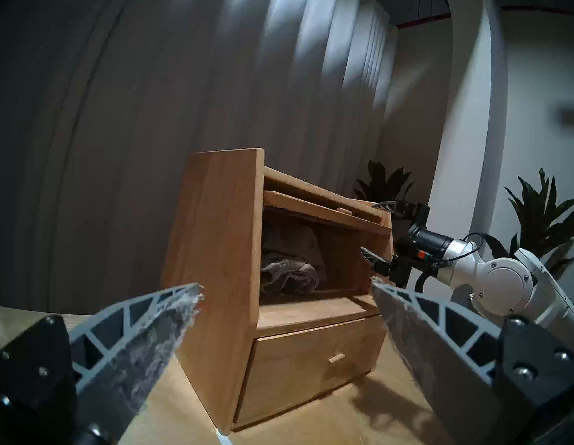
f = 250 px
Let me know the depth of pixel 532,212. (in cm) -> 96.3 centimetres.
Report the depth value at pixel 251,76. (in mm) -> 1158 millimetres.
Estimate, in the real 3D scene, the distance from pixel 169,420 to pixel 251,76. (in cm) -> 131.6 centimetres.
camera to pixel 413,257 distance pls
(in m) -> 0.372 metres.
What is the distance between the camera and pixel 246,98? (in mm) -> 1180 millimetres.
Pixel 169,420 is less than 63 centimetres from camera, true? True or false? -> True.
